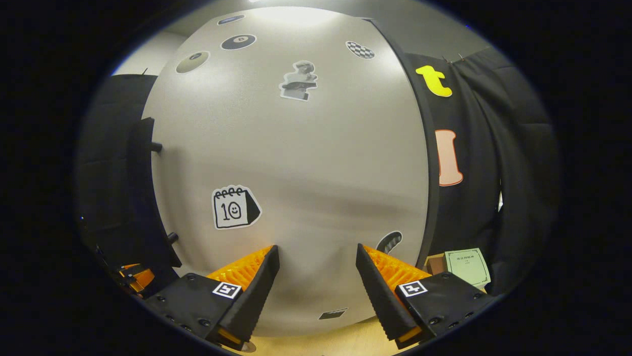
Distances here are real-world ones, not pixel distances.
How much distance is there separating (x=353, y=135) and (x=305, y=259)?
157mm

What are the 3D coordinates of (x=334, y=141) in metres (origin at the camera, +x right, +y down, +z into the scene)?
(0.018, -0.041, 0.158)

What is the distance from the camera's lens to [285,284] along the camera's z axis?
0.485 feet

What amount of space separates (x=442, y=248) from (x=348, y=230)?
795mm

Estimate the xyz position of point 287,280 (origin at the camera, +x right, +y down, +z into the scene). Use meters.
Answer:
(-0.032, 0.132, 0.149)

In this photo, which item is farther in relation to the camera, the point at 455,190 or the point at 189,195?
the point at 455,190

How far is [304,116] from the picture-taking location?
151mm

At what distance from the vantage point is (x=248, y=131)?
139 mm

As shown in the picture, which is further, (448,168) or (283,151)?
(448,168)

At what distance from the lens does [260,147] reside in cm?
14.2

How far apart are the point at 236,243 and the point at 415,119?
27.5 cm

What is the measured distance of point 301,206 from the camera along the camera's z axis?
152 millimetres

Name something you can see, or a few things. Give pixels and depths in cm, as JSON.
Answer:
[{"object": "cabinet door", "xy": [295, 171], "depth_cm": 15.0}]

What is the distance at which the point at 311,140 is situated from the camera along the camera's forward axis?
15.3cm

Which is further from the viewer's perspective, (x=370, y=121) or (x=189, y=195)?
(x=370, y=121)

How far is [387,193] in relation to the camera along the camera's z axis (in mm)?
173

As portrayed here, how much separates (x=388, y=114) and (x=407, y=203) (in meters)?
0.129

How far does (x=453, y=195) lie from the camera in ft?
1.815
